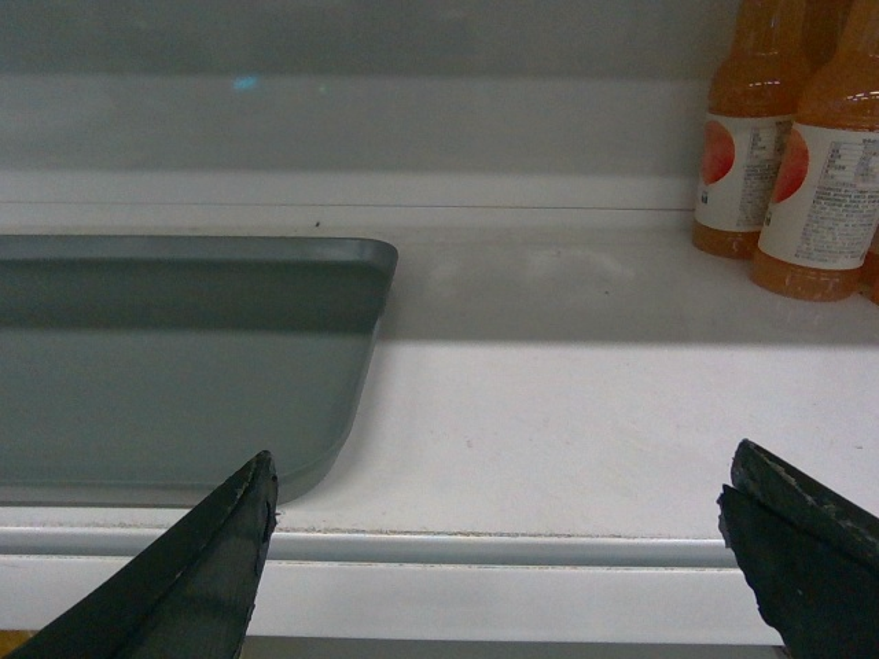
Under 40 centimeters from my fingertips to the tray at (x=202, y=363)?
Yes
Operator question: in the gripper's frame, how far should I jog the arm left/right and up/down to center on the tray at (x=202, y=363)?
Left by 14.0 centimeters, down by 8.7 centimeters
